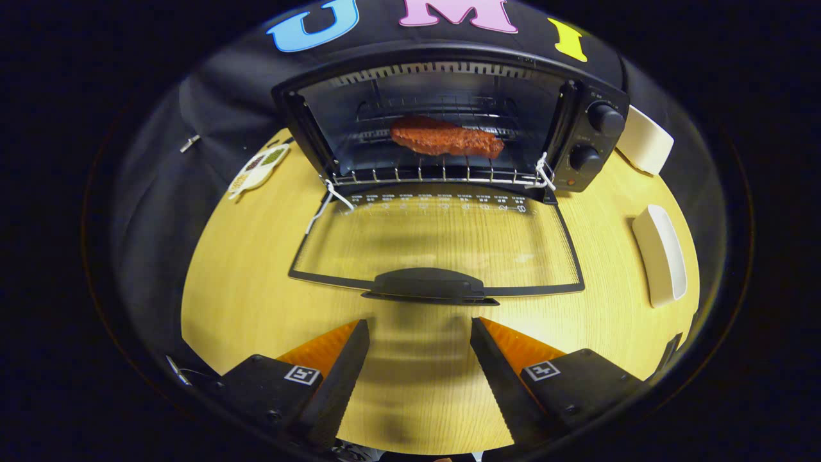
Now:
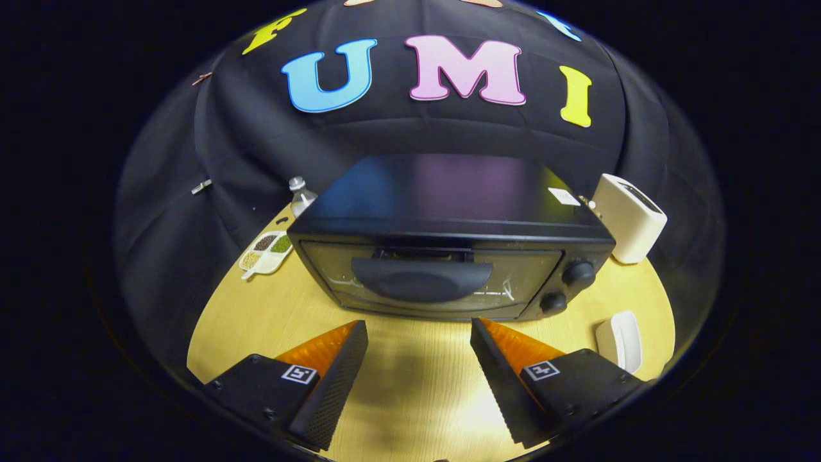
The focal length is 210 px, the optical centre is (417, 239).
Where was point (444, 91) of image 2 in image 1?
[434, 19]
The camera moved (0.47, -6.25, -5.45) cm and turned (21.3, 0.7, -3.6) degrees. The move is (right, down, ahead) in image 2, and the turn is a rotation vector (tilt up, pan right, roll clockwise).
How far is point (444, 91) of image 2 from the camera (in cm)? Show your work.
Same point in image 1: (434, 19)
Lens distortion: too large to triangulate
Estimated depth ≈ 49.3 cm
